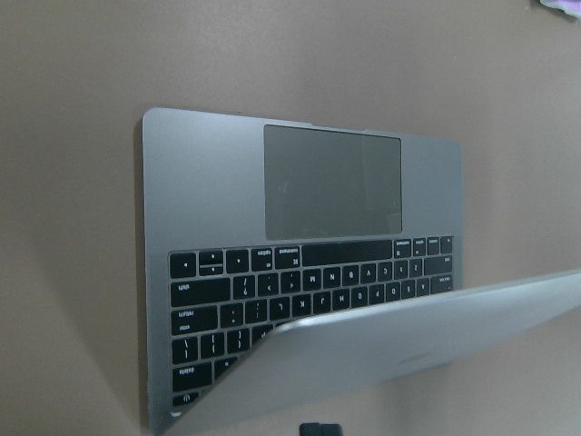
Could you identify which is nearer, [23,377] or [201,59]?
[23,377]

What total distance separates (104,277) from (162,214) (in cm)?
5.2

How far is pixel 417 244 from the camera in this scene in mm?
386

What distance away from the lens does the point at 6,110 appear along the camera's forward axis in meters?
0.235

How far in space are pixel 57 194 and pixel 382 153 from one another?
249 mm

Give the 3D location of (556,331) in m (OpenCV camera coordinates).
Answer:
(0.331, 0.138, 0.525)

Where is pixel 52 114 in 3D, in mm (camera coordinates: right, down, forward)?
(-139, -62, 246)

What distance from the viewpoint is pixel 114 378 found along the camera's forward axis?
0.867ft

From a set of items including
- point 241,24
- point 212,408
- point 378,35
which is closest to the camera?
point 212,408

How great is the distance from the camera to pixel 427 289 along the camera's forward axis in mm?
392

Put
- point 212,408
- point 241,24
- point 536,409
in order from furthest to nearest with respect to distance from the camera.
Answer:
1. point 536,409
2. point 241,24
3. point 212,408

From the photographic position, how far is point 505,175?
0.468m

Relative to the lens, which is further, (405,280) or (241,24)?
(405,280)

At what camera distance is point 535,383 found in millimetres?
503

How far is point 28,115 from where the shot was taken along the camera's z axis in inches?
9.45

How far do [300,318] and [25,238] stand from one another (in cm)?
19.1

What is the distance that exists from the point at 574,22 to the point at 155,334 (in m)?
0.623

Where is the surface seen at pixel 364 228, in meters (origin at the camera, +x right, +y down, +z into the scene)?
(0.062, 0.007, 0.354)

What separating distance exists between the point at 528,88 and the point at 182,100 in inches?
16.26

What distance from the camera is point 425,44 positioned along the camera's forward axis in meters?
0.403

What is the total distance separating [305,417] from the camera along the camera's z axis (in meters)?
0.337

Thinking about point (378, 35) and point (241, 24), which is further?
point (378, 35)

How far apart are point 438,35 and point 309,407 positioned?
14.25 inches
